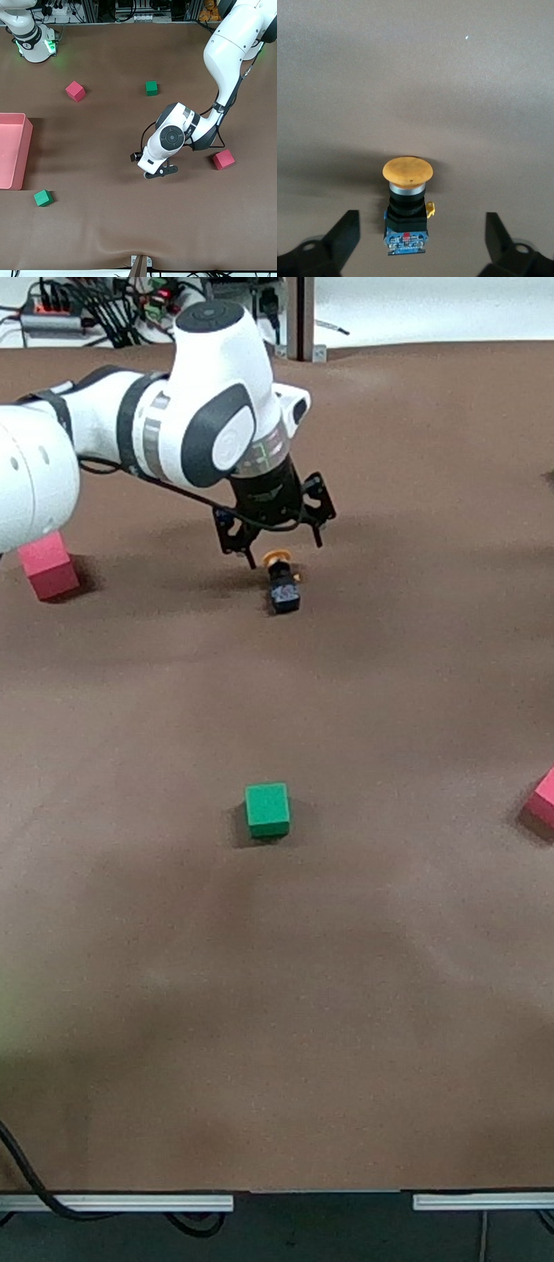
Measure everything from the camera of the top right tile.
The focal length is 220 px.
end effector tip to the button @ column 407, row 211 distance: 1.8 cm.
